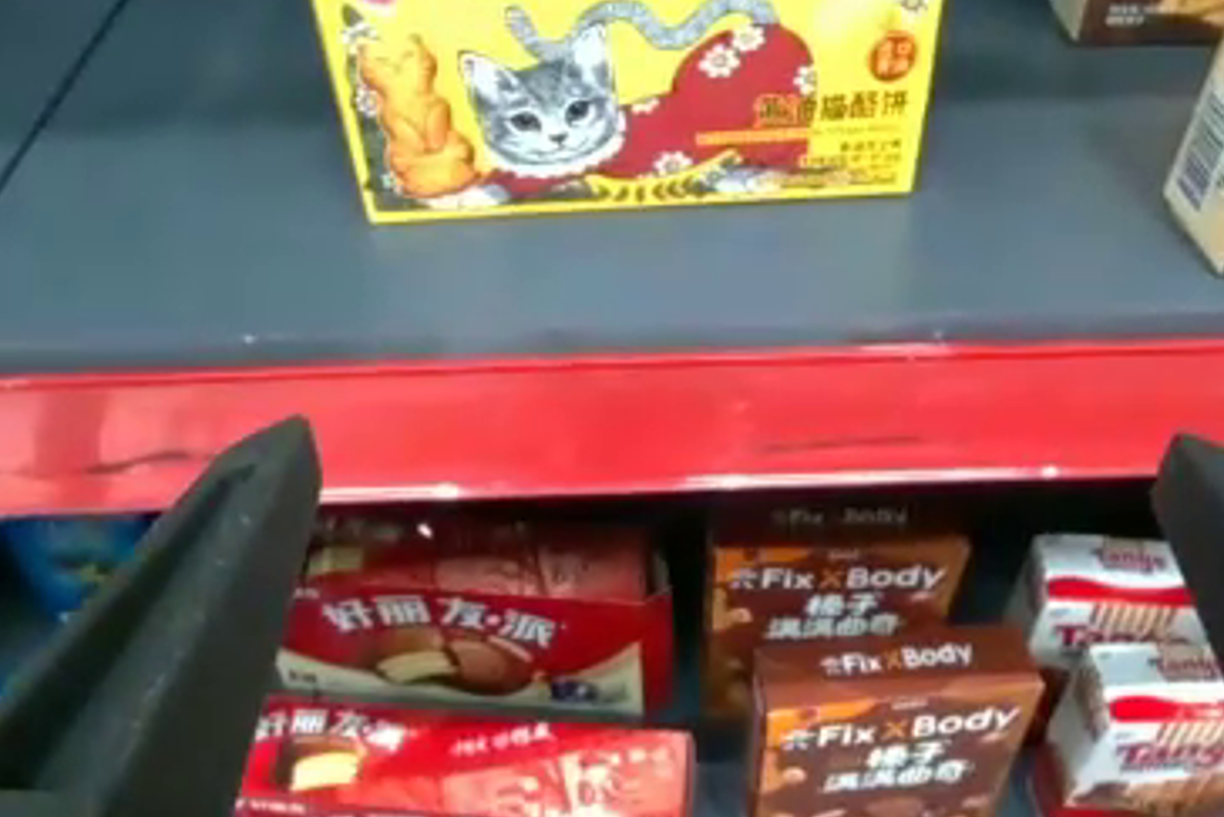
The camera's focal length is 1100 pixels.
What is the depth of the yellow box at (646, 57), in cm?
33.4
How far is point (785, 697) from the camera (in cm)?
61.2
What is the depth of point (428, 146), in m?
0.338
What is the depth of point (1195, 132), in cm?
36.5
